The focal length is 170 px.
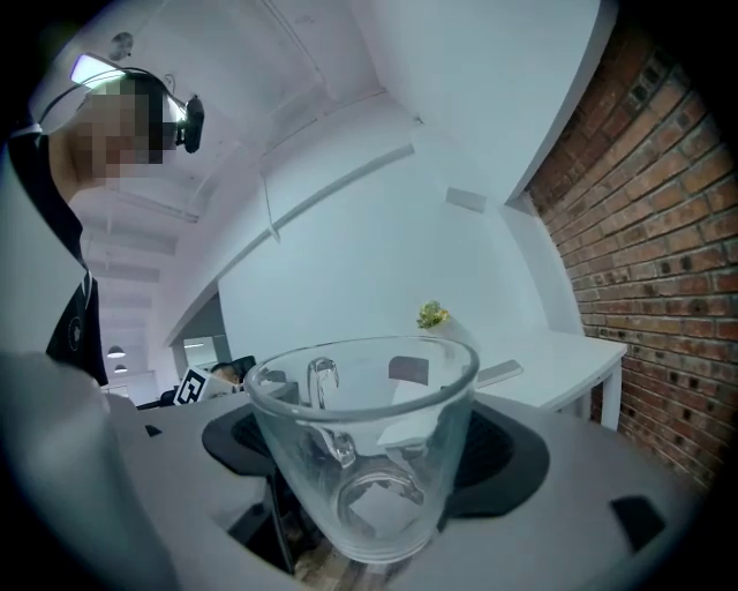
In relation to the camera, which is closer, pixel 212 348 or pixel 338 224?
pixel 338 224

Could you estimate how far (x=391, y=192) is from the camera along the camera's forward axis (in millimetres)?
1042

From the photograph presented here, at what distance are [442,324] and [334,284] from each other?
69.4 cm

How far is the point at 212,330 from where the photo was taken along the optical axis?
2854 millimetres

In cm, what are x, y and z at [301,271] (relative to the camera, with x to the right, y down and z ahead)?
(-48.9, -17.6, 120.4)

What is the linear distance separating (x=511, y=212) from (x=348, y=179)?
106.1 centimetres

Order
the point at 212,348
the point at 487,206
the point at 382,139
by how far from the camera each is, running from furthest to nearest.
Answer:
the point at 212,348, the point at 382,139, the point at 487,206

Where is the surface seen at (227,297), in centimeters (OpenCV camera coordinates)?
(-144.2, 1.0, 149.1)

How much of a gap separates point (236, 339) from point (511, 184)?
2.26 metres

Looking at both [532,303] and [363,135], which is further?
[363,135]

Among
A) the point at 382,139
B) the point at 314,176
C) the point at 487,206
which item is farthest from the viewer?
the point at 314,176

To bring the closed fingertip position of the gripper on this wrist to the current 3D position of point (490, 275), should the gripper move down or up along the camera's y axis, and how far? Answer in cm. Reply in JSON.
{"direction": "up", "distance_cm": 16.7}

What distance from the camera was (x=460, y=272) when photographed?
2.919 ft

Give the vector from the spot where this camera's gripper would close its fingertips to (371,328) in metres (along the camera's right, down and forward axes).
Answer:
(0.022, 0.138, 0.914)

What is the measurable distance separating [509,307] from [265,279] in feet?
5.60

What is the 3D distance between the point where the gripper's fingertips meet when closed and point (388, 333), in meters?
0.90

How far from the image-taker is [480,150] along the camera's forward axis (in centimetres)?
61.7

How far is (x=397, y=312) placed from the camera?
981 millimetres

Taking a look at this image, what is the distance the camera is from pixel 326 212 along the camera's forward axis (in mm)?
1178

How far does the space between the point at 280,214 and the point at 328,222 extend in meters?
0.45

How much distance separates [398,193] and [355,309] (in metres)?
0.80

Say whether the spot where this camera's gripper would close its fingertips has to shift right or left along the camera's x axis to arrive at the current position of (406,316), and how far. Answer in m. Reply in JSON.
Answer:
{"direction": "right", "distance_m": 0.216}

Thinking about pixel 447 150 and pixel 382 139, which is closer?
pixel 447 150

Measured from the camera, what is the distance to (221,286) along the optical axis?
154.0 cm

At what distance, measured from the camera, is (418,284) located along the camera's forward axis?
957mm

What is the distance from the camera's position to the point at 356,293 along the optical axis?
1.06m

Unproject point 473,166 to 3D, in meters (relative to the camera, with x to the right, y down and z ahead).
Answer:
(0.567, -0.706, 0.738)
